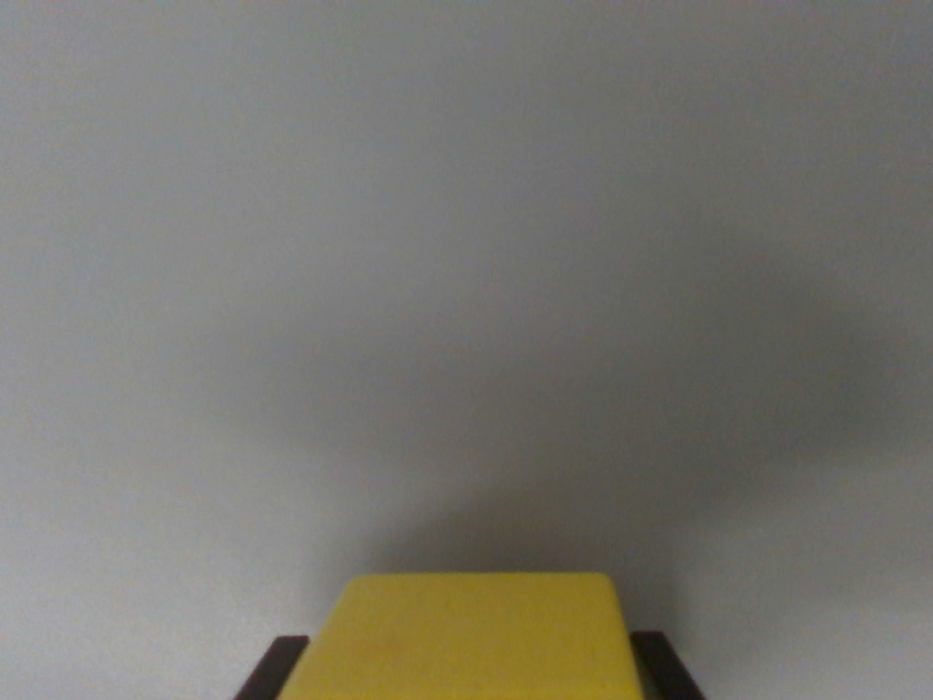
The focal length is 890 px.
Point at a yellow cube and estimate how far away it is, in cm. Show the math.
Location: (403, 635)
Edges: (318, 636), (626, 636)
Size in pixels = 626 - 318 = 308 px
Real size ≈ 4.4 cm
Depth = focal length × real size / size in pixels = 890 × 4.4 / 308 = 12.7 cm
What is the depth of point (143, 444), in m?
0.159
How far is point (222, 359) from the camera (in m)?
0.156
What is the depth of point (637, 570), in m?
0.154
